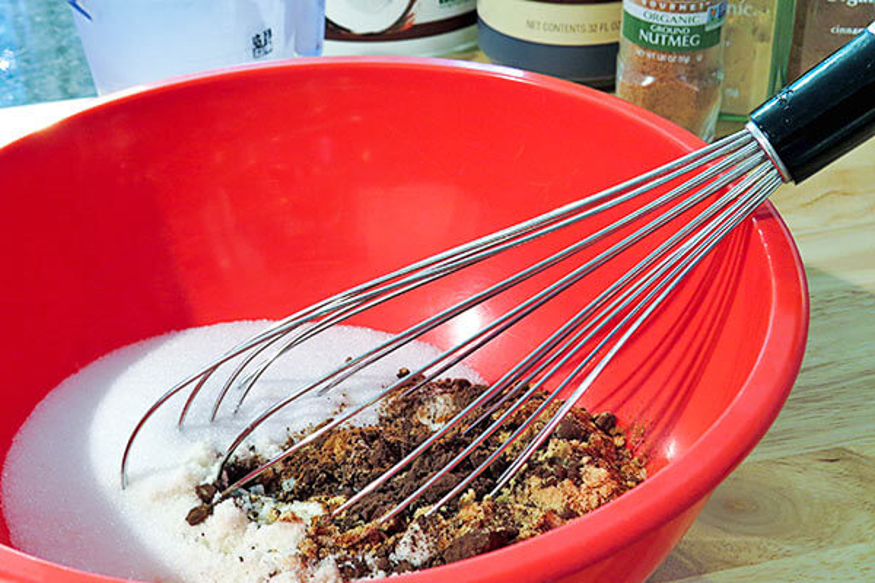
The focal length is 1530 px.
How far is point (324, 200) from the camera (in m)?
0.482
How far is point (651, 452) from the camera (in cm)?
40.9
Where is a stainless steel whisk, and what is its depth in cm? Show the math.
Pixel: (605, 315)
Edge pixels: (121, 478), (874, 105)
Span in the image = sqrt((874 - 121)^2 + (478 - 105)^2) = 840 px
Physical span: about 21.5 cm
Distance = focal length * physical span / span in the image = 1530 * 21.5 / 840 = 39.2 cm
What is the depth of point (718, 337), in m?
0.395
